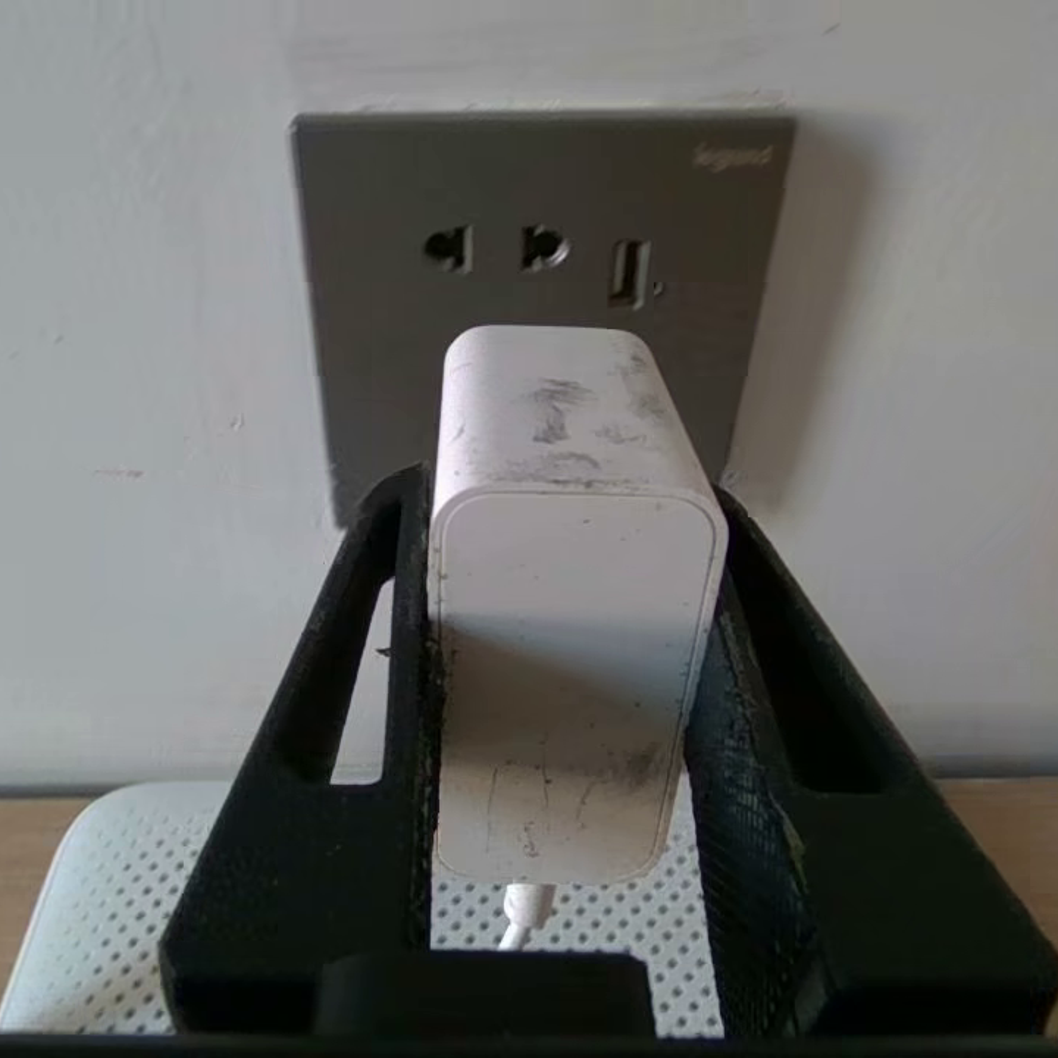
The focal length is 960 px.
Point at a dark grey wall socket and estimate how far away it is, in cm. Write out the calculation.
Location: (488, 218)
Edges: (314, 319), (756, 314)
Apparent size = √((756 - 314)² + (319 - 314)²) = 442 px
Physical size ≈ 8.6 cm
Depth = focal length · physical size / apparent size = 960 · 8.6 / 442 = 18.7 cm
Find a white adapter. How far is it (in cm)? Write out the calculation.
Location: (579, 523)
Edges: (429, 601), (712, 609)
Apparent size = √((712 - 429)² + (609 - 601)²) = 283 px
Physical size ≈ 2.8 cm
Depth = focal length · physical size / apparent size = 960 · 2.8 / 283 = 9.5 cm
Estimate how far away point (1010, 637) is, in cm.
25.9
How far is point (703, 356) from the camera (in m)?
0.19
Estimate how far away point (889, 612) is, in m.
0.25
